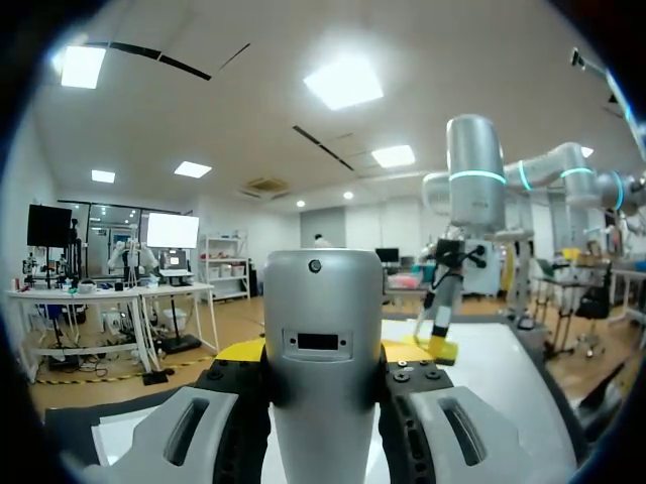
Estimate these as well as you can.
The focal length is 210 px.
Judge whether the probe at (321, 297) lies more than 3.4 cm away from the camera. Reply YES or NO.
YES

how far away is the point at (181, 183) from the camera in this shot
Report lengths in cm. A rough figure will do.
356 cm

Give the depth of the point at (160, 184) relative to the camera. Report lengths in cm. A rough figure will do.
339 cm

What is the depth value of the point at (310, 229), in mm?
6217 mm

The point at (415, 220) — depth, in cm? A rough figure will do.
505 cm

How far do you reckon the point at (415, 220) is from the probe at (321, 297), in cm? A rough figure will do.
550 cm

